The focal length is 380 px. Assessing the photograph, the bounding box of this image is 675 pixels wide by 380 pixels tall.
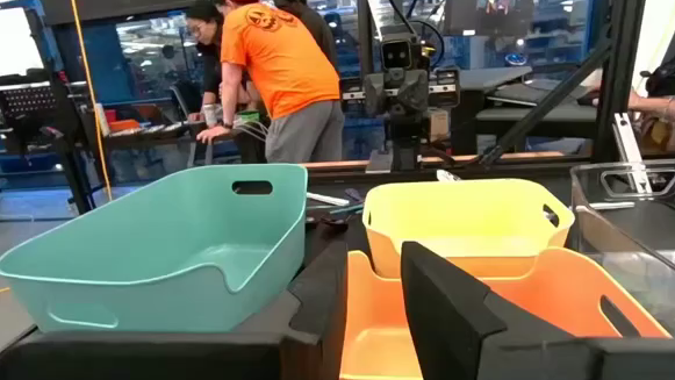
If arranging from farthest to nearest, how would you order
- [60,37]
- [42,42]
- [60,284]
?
[60,37] → [42,42] → [60,284]

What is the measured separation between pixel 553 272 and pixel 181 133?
2.087 meters

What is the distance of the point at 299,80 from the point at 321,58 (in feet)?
0.572

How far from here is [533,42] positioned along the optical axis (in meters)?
3.321

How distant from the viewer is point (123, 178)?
3747 millimetres

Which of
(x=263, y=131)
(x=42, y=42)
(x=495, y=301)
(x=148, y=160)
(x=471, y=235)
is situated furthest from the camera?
(x=148, y=160)

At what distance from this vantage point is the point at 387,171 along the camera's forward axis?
2.472ft

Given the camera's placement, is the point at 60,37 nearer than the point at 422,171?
No

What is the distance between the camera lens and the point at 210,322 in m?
0.290

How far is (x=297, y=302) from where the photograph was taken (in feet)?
0.222

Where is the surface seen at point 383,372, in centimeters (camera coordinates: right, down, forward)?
(3.7, 14.4, 29.6)

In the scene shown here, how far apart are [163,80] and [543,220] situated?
12.245ft

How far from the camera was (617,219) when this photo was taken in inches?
16.95

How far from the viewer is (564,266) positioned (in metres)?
0.298

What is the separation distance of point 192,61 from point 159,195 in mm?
3350

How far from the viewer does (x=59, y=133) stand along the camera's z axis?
6.724 ft

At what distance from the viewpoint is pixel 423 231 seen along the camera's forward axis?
0.492m

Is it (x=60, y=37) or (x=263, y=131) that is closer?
(x=263, y=131)

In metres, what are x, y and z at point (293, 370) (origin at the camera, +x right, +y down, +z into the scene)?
(-0.004, 0.018, 0.037)

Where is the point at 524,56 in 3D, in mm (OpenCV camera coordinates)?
(1682, -1201, 3356)

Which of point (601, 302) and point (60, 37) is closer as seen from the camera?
point (601, 302)

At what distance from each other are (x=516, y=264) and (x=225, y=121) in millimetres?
1846

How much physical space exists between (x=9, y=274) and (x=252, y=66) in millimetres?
1625
